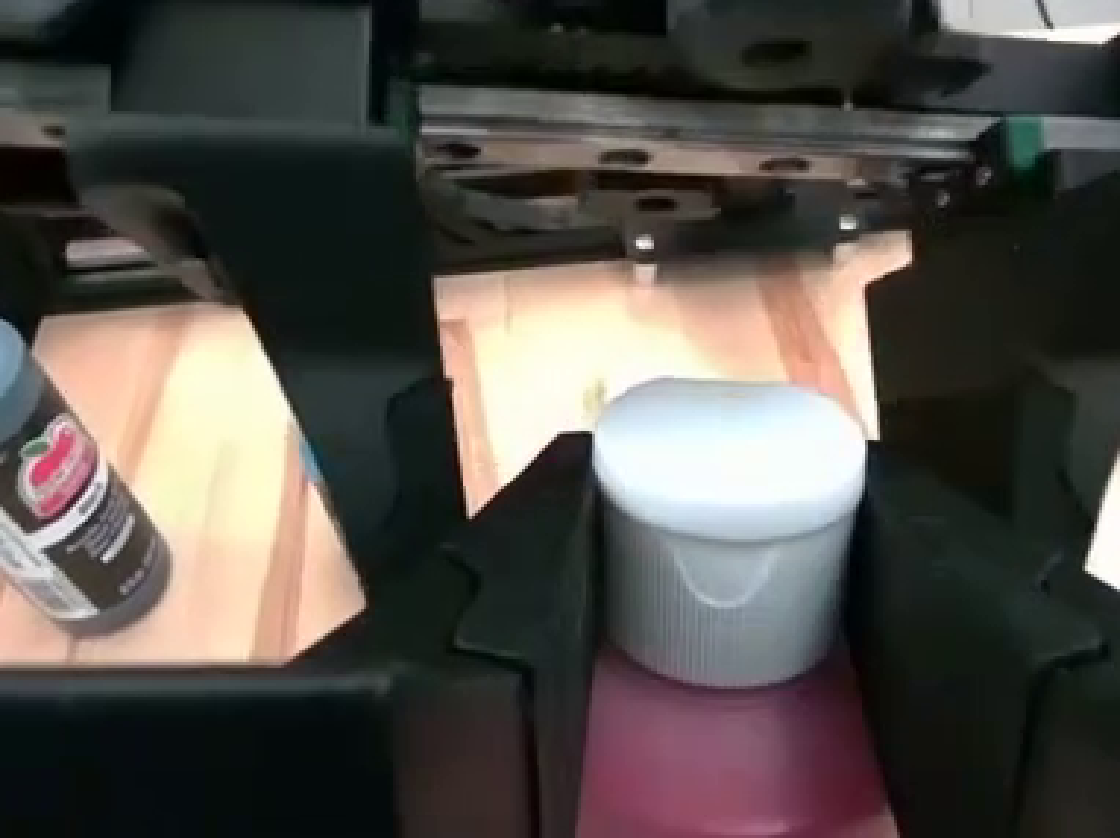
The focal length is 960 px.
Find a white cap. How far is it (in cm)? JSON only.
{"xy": [722, 487], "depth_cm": 8.6}
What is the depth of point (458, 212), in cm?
47.4
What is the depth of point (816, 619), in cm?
9.1
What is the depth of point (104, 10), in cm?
8.3
